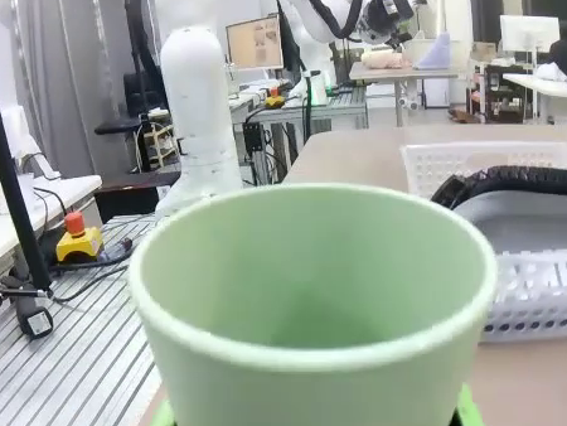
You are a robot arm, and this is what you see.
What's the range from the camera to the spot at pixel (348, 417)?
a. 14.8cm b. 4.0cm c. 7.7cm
c.
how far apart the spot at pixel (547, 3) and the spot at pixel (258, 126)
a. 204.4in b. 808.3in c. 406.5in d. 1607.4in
a.
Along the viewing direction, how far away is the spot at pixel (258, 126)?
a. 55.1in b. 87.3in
b.
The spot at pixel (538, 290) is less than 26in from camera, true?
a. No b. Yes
b.
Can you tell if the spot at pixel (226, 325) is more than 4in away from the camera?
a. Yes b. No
a.
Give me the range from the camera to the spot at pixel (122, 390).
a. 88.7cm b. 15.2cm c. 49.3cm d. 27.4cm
c.
